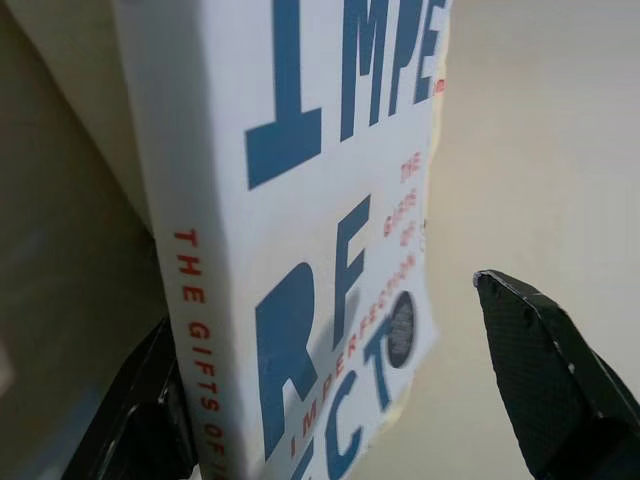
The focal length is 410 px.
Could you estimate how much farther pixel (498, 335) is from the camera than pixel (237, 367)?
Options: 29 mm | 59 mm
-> 29 mm
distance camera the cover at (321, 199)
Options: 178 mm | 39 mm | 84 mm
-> 84 mm
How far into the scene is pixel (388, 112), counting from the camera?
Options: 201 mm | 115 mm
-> 115 mm
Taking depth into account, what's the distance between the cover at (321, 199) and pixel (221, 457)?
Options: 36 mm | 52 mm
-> 52 mm
